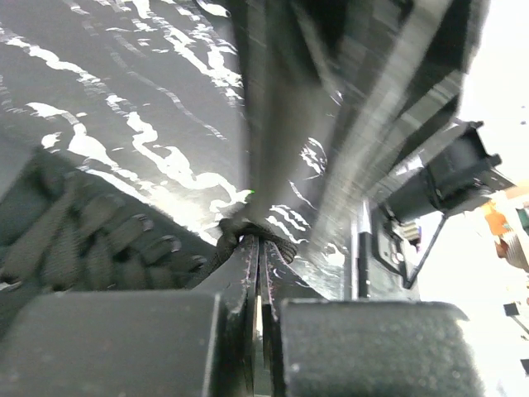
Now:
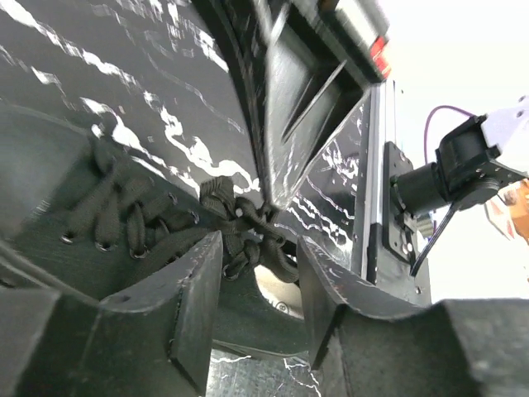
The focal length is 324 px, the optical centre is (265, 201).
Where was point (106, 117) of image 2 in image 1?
[62, 125]
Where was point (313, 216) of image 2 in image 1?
[302, 228]
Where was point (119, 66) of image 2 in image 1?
[80, 65]
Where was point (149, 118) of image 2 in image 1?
[115, 125]
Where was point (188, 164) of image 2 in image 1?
[161, 176]
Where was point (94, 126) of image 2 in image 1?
[47, 137]
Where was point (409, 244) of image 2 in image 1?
[399, 253]
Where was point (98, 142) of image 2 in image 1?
[47, 155]
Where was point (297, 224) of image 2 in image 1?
[285, 238]
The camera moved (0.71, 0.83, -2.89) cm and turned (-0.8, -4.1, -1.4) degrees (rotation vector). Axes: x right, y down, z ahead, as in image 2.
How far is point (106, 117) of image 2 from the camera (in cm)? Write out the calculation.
In image 1: (62, 125)
Lens distortion: small
Corrected for the turn = (62, 125) rotated by (0.8, 4.1, 1.4) degrees = (94, 119)
Parallax in x = 94 − 106 = -12 px
Pixels from centre = 94 − 265 = -171 px
Depth = (focal length × move right − pixels from centre × move ahead) / parallax = (324 × 0.71 − (-171) × (-2.89)) / (-12) = (230.04 − 494.19) / (-12) = -264.15 / (-12) = 22.0 cm
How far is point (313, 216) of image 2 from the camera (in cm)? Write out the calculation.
In image 1: (302, 228)
Lens distortion: small
Corrected for the turn = (302, 228) rotated by (0.8, 4.1, 1.4) degrees = (325, 225)
Parallax in x = 325 − 313 = 12 px
Pixels from centre = 325 − 265 = 60 px
Depth = (focal length × move right − pixels from centre × move ahead) / parallax = (324 × 0.71 − 60 × (-2.89)) / 12 = (230.04 − (-173.4)) / 12 = 403.44 / 12 = 33.6 cm
